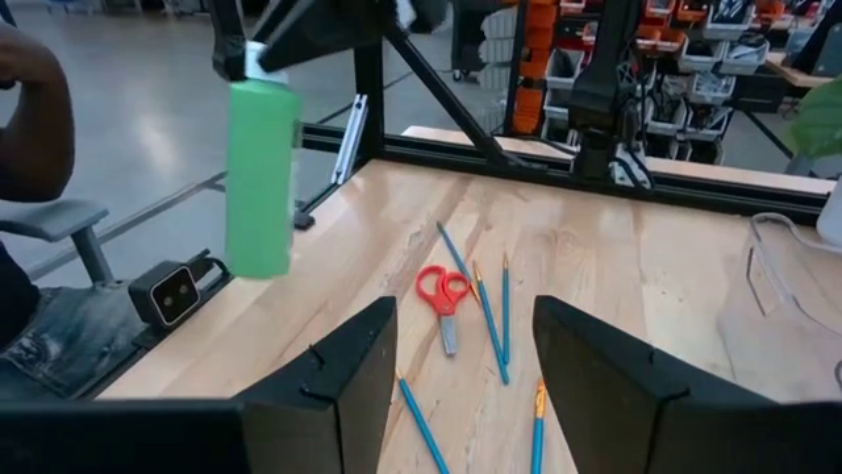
Q: What does the green bottle measure lengthwise? Report lengths in centimetres.
A: About 13.3 cm.
Q: What's the green bottle's width? Report lengths in centimetres.
A: I'd put it at 4.2 cm.
